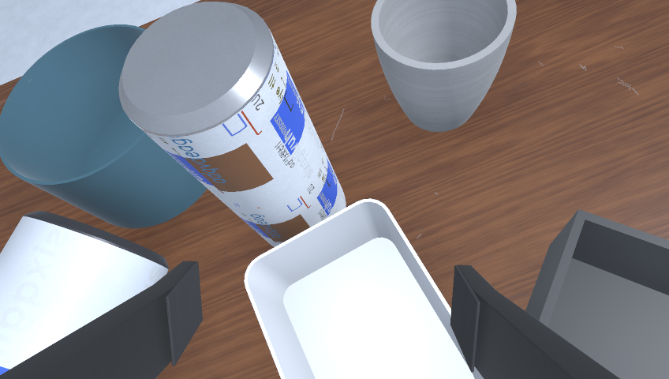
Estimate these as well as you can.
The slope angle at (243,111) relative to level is 88 deg.
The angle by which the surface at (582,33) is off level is 0 deg.
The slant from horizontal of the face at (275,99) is 90 deg.
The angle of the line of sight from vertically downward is 27 deg.
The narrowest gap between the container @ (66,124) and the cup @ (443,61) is 10.7 centimetres.
